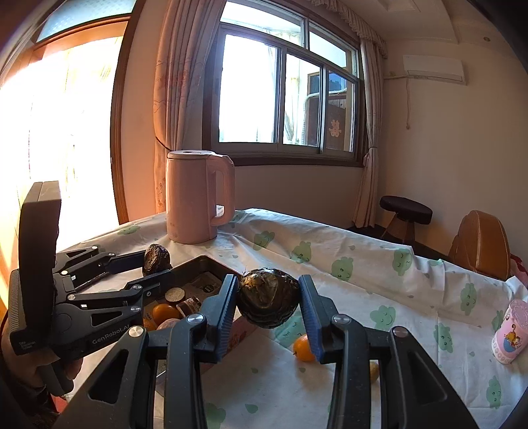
[INFO] less depth (the small round brown fruit at (x=268, y=297) vs the small orange at (x=303, y=353)): The small round brown fruit.
[INFO] estimated width of the small round brown fruit at (x=268, y=297): 3.4cm.
